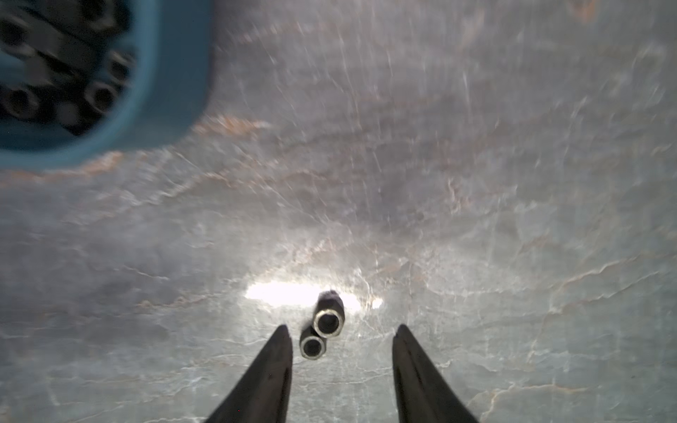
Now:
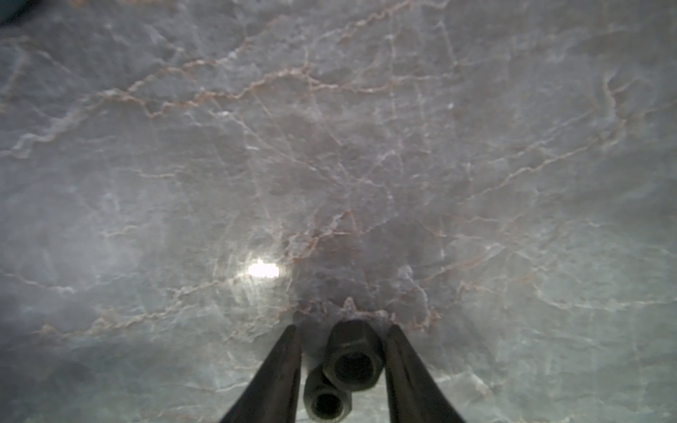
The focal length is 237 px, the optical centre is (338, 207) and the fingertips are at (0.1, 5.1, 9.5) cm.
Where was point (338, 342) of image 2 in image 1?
[320, 308]
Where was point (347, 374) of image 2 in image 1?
[324, 327]
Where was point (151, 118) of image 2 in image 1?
[230, 188]
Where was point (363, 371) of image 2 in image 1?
[333, 325]
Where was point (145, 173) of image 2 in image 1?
[222, 215]
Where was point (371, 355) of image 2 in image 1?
[338, 316]
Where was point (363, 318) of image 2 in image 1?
[334, 298]
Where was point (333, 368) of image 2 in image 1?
[317, 323]
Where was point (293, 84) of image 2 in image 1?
[304, 176]
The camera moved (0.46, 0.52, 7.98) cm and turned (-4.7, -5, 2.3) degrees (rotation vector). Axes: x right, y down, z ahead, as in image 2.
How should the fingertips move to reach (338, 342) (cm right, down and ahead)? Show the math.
In image 1: (320, 308)
Lens distortion: small, but non-square pixels can throw off triangulation
Estimated depth ≈ 8.6 cm
Right of the camera ≈ 0.0 cm
Down from the camera ≈ 4.6 cm
From the fingertips = (right, down, depth) − fingertips = (0.0, 4.6, 8.6) − (0.1, 5.1, 9.5) = (-0.1, -0.5, -0.9) cm
Would the fingertips close on that exact spot? yes
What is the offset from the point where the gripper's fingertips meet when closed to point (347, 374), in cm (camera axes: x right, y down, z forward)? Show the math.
In image 1: (324, 327)
Lens distortion: small
Corrected for the turn = (324, 327) rotated by (4.7, 5, -2.3) degrees = (349, 303)
Parallax in y = 303 − 374 = -71 px
Pixels from centre = 303 − 207 = 96 px
Depth = (focal length × move down − pixels from centre × move ahead) ÷ parallax = (237 × 0.52 − 96 × 7.98) ÷ (-71) = (123.24 − 766.08) ÷ (-71) = -642.84 ÷ (-71) = 9.1 cm
Right of the camera ≈ 0.4 cm
Down from the camera ≈ 6.0 cm
From the fingertips = (right, down, depth) − fingertips = (0.4, 6.0, 9.1) − (0.1, 5.1, 9.5) = (0.3, 0.9, -0.4) cm
Would the fingertips close on that exact spot? yes
